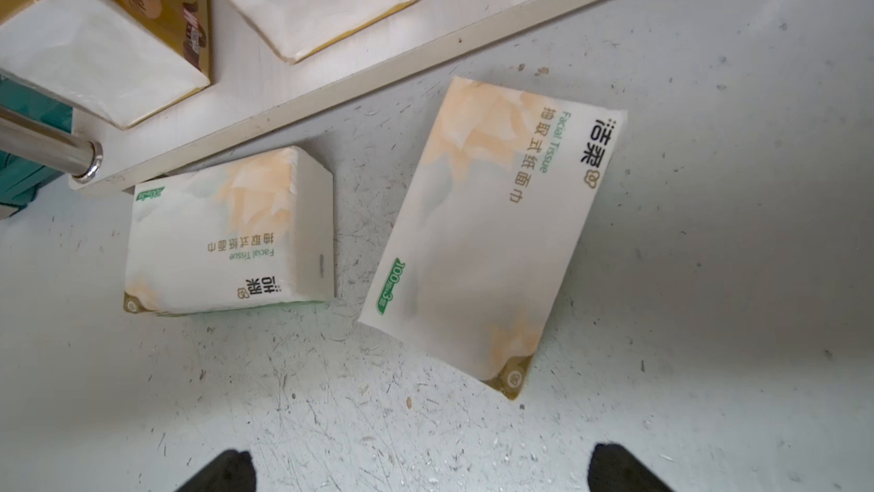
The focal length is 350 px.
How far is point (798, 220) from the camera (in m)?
0.18
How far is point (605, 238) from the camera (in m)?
0.21
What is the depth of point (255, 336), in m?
0.27
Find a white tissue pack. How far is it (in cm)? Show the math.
Pixel: (516, 155)
Edges: (438, 358), (539, 95)
Apparent size = sqrt((539 - 438)^2 + (358 - 95)^2) = 282 px
Real size ≈ 13.4 cm
Distance = focal length * real size / apparent size = 350 * 13.4 / 282 = 16.6 cm
